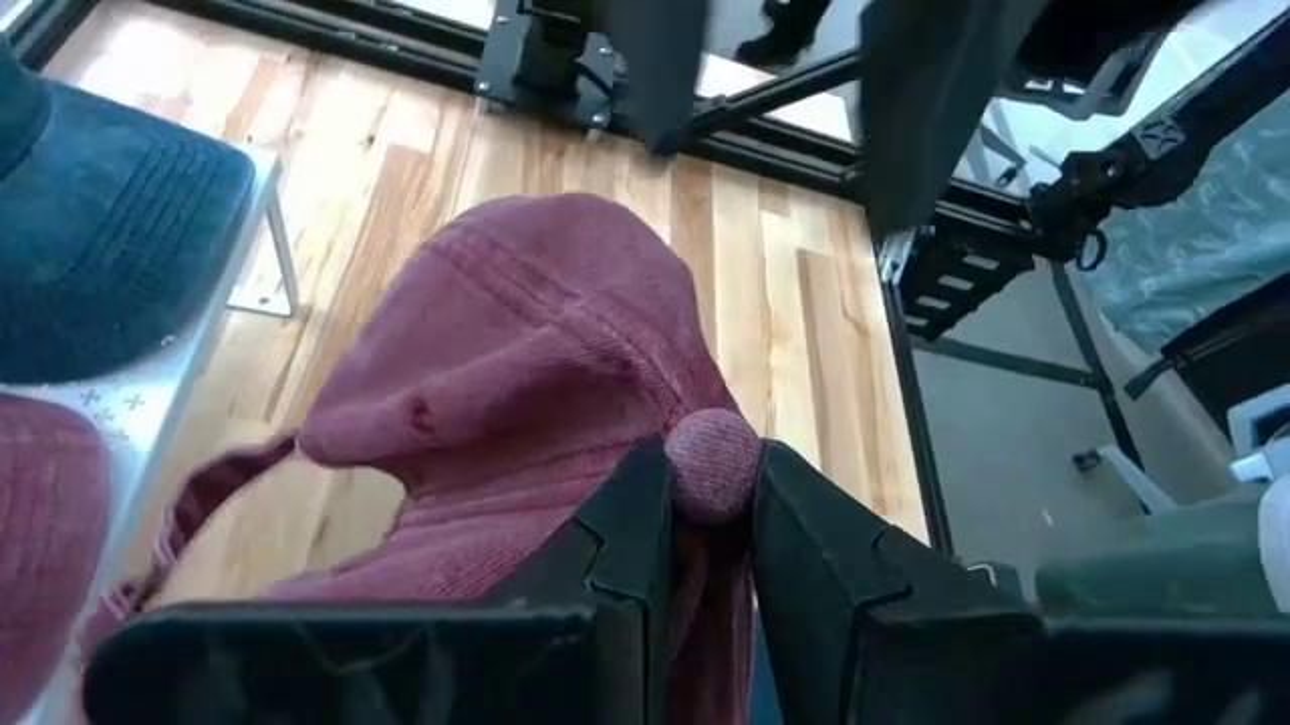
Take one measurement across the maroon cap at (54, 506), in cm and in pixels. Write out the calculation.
Actual size ≈ 9.5 cm
Endpoints: (54, 405), (54, 671)
Size in pixels = 671 - 405 = 266 px
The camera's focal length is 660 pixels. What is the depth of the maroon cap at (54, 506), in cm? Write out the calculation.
Distance from the camera = focal length × actual size / size in pixels = 660 × 9.5 / 266 = 23.6 cm
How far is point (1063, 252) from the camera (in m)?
0.810
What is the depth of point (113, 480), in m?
0.250
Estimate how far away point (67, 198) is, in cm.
26.1
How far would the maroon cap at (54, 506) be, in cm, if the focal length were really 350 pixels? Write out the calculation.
Distance from the camera = focal length × actual size / size in pixels = 350 × 9.5 / 266 = 12.5 cm
